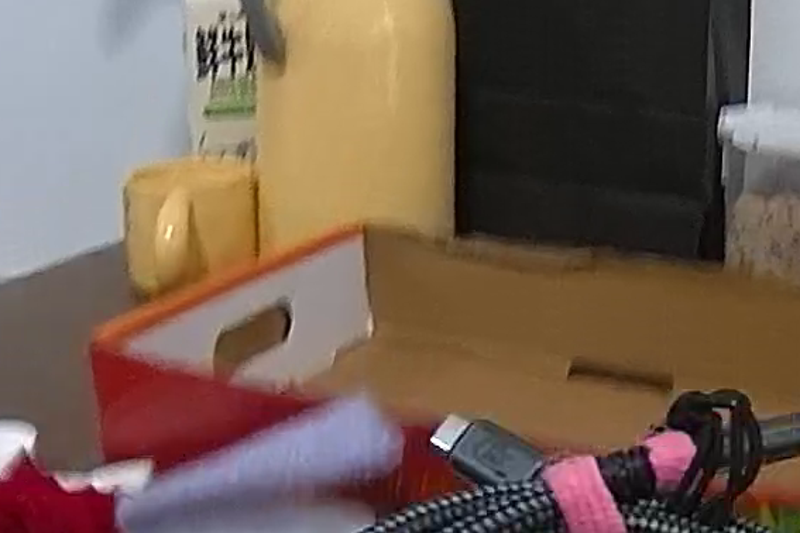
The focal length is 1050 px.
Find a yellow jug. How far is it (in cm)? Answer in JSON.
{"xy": [361, 69], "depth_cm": 65.3}
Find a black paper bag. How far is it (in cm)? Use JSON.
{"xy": [587, 41], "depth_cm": 72.6}
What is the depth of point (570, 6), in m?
0.725
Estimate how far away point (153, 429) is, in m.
0.399
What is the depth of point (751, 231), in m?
0.695
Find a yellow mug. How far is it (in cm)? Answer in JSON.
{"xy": [185, 224], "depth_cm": 64.1}
